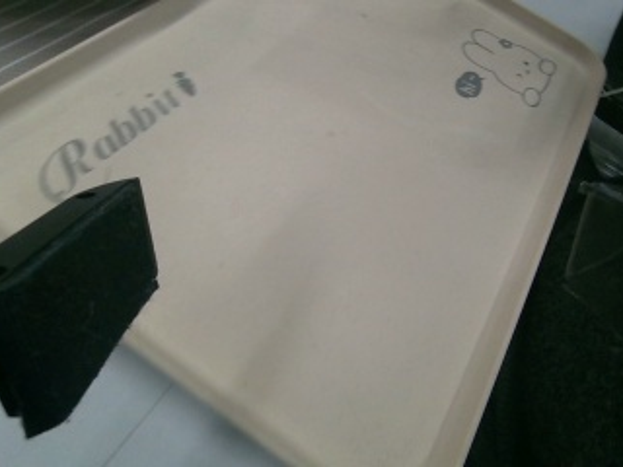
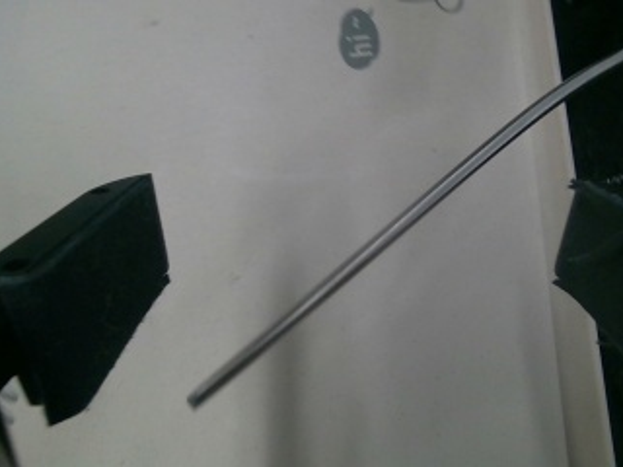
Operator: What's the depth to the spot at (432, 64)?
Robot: 18.8cm
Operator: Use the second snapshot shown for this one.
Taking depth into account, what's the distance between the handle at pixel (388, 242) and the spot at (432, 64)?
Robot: 8.5cm
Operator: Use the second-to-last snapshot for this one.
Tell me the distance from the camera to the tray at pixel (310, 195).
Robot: 22.3cm
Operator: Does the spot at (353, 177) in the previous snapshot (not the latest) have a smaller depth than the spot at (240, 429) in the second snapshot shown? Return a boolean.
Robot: False
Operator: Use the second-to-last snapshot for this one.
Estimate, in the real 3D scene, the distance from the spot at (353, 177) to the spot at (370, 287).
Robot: 6.5cm
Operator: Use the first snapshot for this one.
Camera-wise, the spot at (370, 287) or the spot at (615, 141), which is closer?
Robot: The spot at (370, 287)
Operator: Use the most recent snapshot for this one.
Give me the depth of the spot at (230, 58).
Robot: 19.0cm
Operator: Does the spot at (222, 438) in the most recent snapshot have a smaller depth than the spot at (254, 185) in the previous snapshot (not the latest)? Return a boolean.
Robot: True
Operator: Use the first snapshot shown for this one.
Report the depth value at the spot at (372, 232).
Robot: 21.9cm
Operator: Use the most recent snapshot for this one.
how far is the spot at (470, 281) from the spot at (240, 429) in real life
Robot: 10.3cm
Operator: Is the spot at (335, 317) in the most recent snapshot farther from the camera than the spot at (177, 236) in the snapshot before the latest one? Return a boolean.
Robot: False
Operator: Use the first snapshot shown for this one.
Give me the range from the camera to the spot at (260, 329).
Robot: 18.4cm
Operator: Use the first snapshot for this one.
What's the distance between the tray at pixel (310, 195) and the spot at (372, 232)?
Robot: 3.8cm
